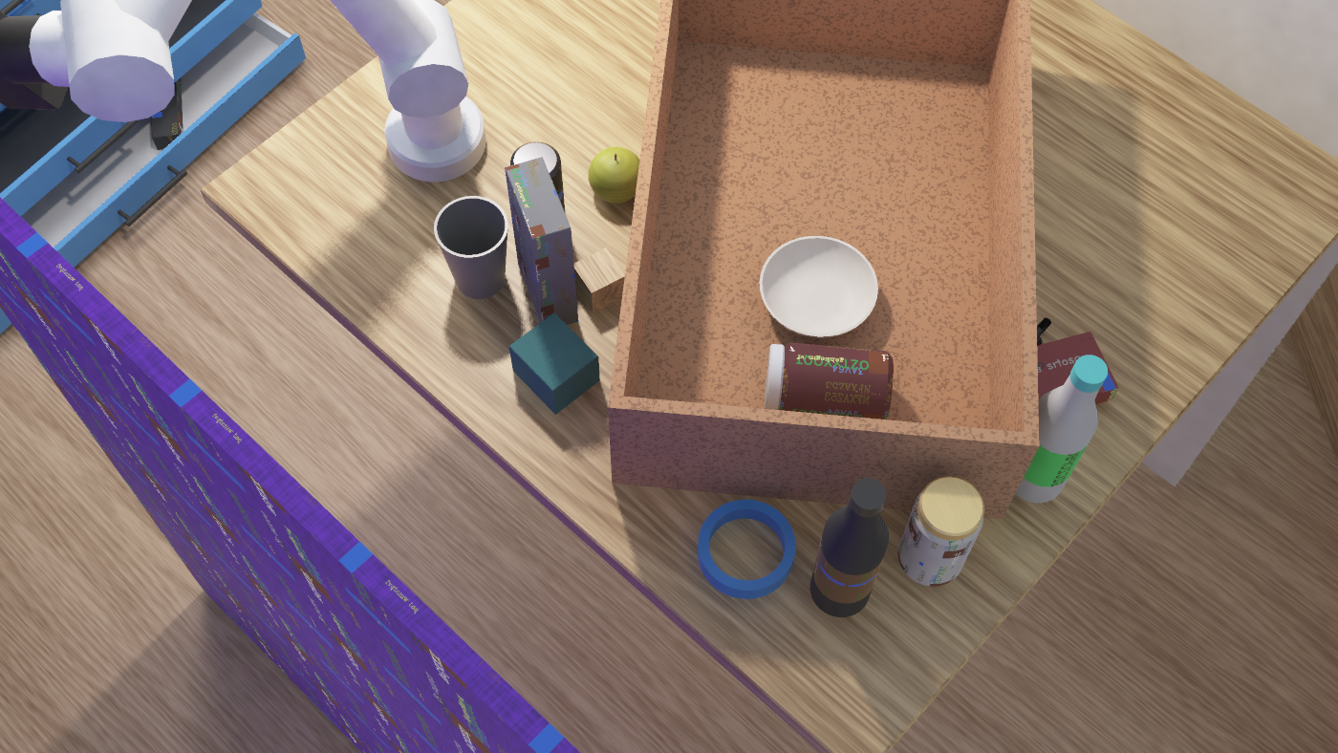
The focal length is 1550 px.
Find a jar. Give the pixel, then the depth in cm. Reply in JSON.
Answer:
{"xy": [830, 380], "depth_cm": 156.7}

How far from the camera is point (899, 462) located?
4.869 feet

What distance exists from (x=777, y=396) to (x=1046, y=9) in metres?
0.672

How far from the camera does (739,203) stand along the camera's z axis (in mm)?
1755

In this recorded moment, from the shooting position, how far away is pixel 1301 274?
1.722 m

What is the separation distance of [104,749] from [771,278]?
1.291 m

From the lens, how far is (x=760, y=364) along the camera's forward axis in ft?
5.434

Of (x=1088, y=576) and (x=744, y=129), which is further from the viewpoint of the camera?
(x=1088, y=576)

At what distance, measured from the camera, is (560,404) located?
1.618 m

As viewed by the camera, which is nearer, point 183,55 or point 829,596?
point 829,596

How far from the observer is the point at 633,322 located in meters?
1.491

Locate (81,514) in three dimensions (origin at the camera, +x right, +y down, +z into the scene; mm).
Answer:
(-931, 219, 2456)

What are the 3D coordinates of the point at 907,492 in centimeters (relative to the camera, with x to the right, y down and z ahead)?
(23.8, 11.6, 154.3)

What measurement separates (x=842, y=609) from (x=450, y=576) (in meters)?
1.044

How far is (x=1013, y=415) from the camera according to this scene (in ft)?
4.908

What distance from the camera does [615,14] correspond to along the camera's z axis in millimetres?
1890

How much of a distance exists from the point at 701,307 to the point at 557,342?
0.177 metres

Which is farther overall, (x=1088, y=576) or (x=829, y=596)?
(x=1088, y=576)
